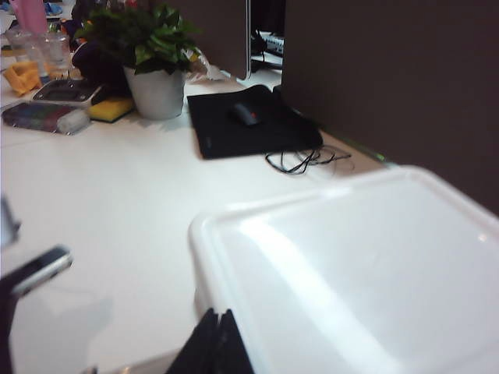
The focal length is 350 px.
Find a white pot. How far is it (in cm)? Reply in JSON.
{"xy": [157, 89], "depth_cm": 86.2}
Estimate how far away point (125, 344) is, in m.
0.41
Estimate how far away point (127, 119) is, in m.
0.92
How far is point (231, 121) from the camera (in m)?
0.86
